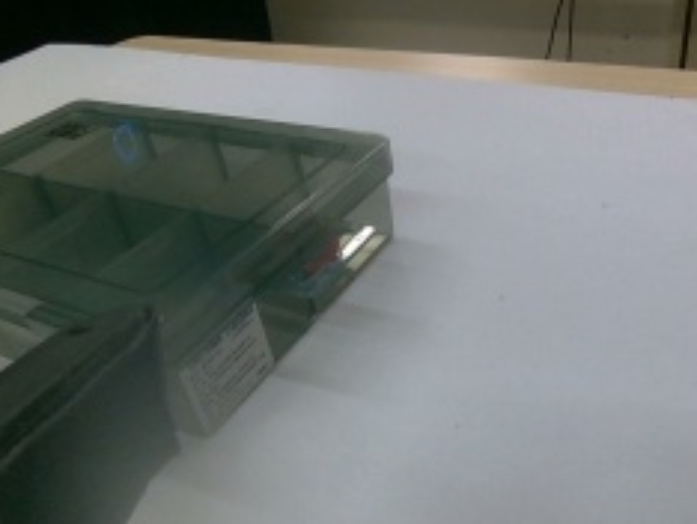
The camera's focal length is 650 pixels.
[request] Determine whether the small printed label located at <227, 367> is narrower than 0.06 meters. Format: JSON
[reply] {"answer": true}
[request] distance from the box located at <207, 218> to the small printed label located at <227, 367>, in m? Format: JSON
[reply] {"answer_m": 0.057}
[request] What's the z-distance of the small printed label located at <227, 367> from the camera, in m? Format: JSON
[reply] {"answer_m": 0.204}
